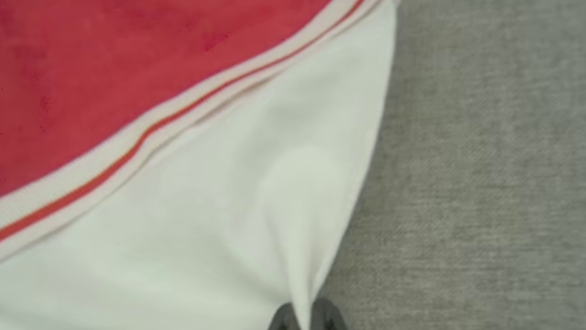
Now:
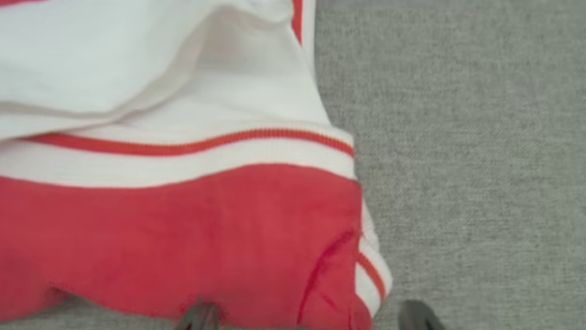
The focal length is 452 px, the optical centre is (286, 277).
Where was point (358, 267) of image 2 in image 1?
moved
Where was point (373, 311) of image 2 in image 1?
moved
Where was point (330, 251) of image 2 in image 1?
moved
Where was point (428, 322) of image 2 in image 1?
on the gripper
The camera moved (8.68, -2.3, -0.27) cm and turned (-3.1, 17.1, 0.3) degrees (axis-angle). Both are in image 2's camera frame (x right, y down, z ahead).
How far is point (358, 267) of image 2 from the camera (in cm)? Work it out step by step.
Same point in image 1: it moved, so can't triangulate
Depth by eye ≈ 11.0 cm
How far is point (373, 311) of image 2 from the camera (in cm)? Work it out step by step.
Same point in image 1: it moved, so can't triangulate
Depth by eye ≈ 11.3 cm
